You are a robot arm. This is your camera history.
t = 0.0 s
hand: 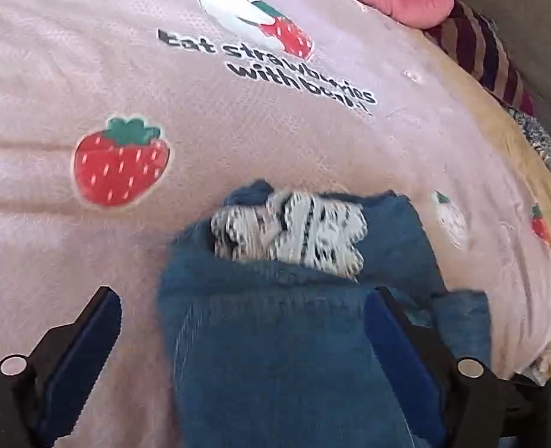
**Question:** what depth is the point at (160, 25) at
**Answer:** roughly 276 mm

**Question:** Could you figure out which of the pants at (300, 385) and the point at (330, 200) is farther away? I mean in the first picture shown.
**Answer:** the point at (330, 200)

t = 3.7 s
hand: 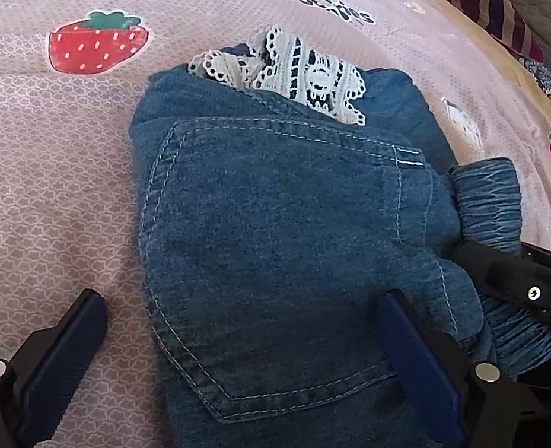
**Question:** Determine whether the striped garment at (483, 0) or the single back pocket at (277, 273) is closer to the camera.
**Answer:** the single back pocket

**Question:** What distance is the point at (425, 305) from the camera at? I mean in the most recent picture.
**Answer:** roughly 128 mm

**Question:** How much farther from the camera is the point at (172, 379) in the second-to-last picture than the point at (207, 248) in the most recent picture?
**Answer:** 37 mm

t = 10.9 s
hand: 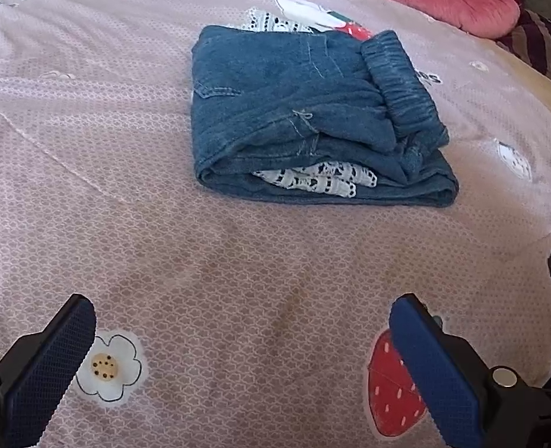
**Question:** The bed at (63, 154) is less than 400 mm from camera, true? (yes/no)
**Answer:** yes

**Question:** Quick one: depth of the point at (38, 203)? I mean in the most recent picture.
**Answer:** roughly 169 mm

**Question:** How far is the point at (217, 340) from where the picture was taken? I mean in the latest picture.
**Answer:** roughly 154 mm

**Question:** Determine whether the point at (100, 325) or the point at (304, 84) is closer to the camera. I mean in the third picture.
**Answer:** the point at (100, 325)

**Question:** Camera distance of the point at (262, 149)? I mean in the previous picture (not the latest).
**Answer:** roughly 123 mm

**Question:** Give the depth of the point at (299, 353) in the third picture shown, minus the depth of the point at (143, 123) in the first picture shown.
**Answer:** -56 mm

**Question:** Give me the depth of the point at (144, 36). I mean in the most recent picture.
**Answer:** roughly 316 mm

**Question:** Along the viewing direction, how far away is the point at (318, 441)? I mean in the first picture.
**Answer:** roughly 128 mm

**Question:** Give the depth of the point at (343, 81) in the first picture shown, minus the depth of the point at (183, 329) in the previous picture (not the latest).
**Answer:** 284 mm

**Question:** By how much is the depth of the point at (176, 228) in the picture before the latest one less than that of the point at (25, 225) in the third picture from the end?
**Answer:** 36 mm

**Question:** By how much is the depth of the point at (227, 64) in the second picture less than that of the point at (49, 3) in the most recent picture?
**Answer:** 191 mm

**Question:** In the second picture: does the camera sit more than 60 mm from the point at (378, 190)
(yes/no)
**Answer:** yes

